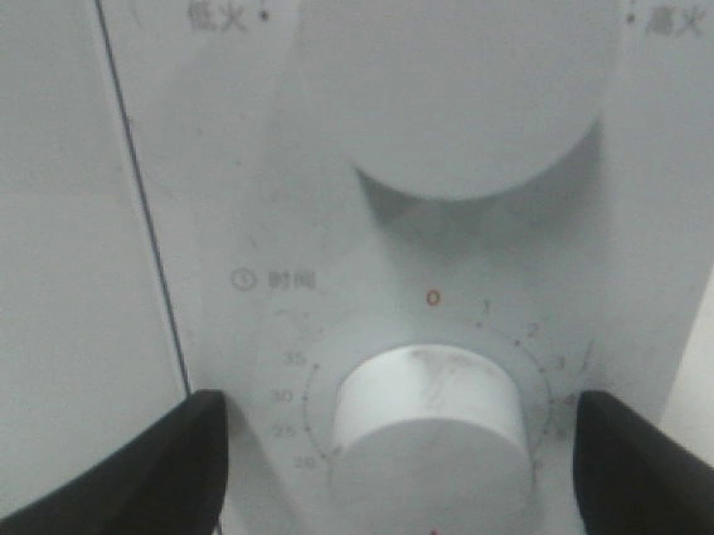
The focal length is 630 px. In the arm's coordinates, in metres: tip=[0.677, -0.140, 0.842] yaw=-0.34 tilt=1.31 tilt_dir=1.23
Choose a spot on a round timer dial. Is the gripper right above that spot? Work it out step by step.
Round timer dial: pixel (428, 424)
Where the gripper would land: (404, 430)
Gap right in the image ≈ 0.004 m
Gap up in the image ≈ -0.010 m
Image right, in the arm's axes = (cos(yaw), sin(yaw)) = (cos(-0.34), sin(-0.34)) = (0.943, -0.333)
Image up, in the arm's axes = (-sin(yaw), cos(yaw)) = (0.333, 0.943)
Move = gap right * image right + gap up * image up = 0.004 * (0.943, -0.333) + (-0.010) * (0.333, 0.943) = (0.000, -0.011) m
Goal = tip + move = (0.677, -0.140) + (0.000, -0.011) = (0.677, -0.151) m
Distance to move = sqrt(0.000^2 + (-0.011)^2) = 0.011 m
Lined up (within 0.02 m)? 0.011 < 0.02, so yes
